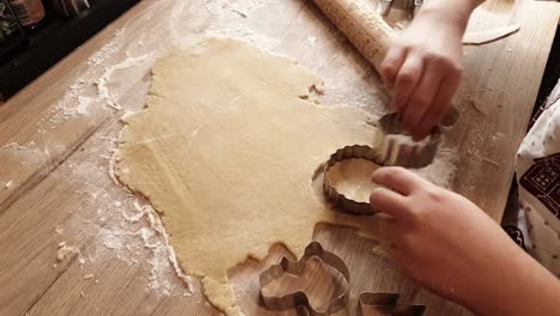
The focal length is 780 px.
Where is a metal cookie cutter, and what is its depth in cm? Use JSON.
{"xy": [405, 144], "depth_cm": 73.2}
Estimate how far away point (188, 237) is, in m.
0.69
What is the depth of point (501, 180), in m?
0.74
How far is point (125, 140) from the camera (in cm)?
75.8
